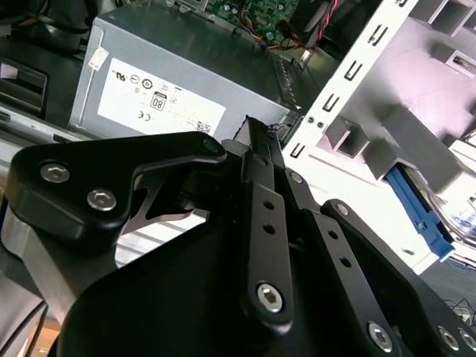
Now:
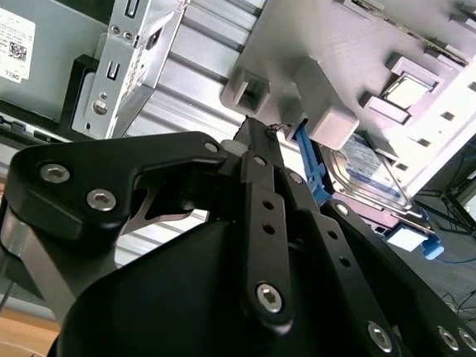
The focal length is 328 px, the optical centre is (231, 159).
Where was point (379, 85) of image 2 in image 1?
[460, 129]
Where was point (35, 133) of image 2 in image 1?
hidden
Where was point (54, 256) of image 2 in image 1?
on the gripper
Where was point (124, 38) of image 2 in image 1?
[315, 126]
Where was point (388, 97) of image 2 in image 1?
[469, 140]
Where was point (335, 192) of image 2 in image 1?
[453, 241]
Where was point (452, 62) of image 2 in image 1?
out of view
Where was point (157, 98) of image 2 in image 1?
hidden
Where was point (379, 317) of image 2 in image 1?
on the gripper
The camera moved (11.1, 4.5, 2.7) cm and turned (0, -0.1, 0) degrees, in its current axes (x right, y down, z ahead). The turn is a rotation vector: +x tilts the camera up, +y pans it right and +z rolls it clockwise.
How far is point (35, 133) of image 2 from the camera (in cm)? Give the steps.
Match in image 1: hidden, so can't triangulate
Depth ≈ 21.6 cm
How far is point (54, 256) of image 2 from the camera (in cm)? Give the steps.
Match in image 1: it moves with the camera, so can't triangulate
Depth ≈ 6.9 cm
